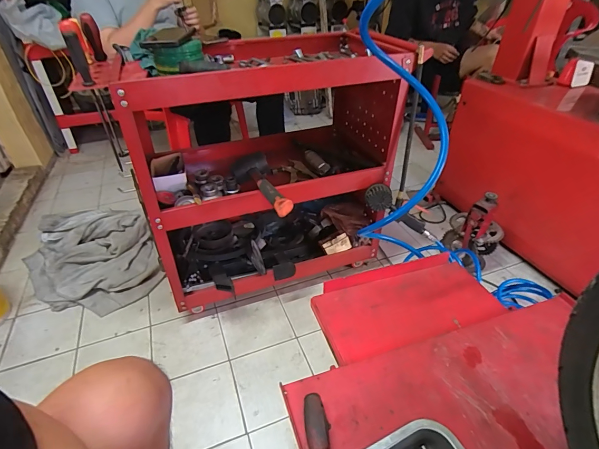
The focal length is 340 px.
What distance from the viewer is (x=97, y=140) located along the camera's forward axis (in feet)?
6.85

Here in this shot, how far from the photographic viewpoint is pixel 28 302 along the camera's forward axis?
1.11 m

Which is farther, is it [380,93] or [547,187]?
[547,187]

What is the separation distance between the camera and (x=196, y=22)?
1.39 meters

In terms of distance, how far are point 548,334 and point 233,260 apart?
811mm

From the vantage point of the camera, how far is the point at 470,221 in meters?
1.07

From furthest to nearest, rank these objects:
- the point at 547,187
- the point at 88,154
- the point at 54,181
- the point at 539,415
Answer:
the point at 88,154, the point at 54,181, the point at 547,187, the point at 539,415

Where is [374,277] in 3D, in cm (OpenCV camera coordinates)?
(16.2, 11.5, 74.5)

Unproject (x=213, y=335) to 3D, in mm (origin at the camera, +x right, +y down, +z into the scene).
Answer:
(-254, 328, 1008)

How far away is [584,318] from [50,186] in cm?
207.5

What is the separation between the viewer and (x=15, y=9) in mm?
1564

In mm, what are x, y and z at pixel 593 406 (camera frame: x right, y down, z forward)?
(355, 220, 416)

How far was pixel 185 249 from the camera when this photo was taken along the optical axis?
107.5cm

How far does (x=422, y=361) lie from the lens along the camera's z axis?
1.910 feet

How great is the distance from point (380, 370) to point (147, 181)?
2.063ft

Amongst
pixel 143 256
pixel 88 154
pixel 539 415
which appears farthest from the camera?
pixel 88 154

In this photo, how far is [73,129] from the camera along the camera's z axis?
2.00 meters

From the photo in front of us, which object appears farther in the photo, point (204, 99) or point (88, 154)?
point (88, 154)

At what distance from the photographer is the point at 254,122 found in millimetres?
2186

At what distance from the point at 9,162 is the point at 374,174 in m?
1.77

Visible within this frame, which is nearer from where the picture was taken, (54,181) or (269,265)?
(269,265)

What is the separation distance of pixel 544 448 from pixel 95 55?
1.14m

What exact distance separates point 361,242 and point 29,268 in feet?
3.92
